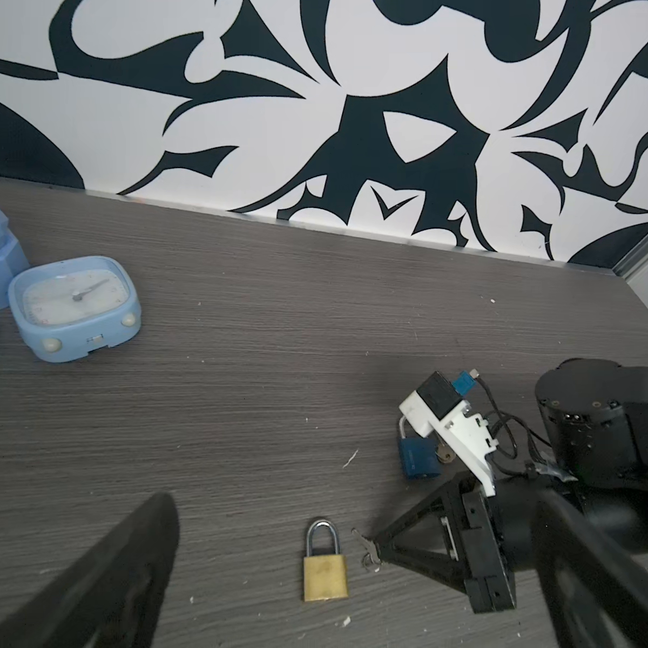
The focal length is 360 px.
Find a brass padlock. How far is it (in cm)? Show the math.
Position in the image: (323, 568)
Edge pixels: (303, 561), (344, 558)
Size in pixels = √((344 − 303)² + (561 − 558)²) = 41 px
True size ≈ 3.3 cm
Depth = focal length × true size ÷ size in pixels = 360 × 3.3 ÷ 41 = 29.0 cm
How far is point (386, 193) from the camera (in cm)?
59.6
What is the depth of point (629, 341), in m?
0.639
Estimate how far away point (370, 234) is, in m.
0.632
